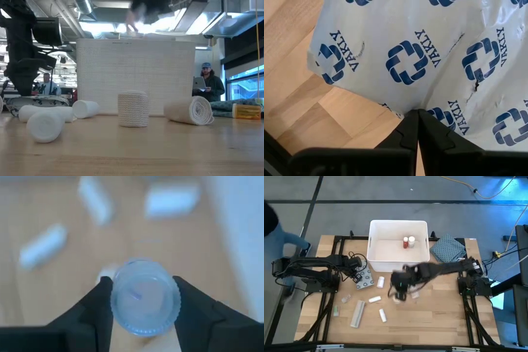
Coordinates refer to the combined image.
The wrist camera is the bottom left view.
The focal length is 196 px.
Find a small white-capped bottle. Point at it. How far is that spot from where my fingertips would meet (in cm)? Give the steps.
Where the fingertips would meet: pixel (141, 287), depth ~ 10.9 cm
Small white-capped bottle: pixel (145, 296), depth ~ 8.2 cm
Forward = object depth - fingertip depth = 8.2 - 10.9 = -2.7 cm
Right of the fingertips ~ -0.1 cm
Down from the fingertips ~ -0.1 cm
Distance = sqrt(forward**2 + right**2 + down**2) = sqrt((-2.7)**2 + (-0.1)**2 + (-0.1)**2) = 2.7 cm
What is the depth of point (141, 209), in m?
0.326
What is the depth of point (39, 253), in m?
0.308
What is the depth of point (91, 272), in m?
0.320
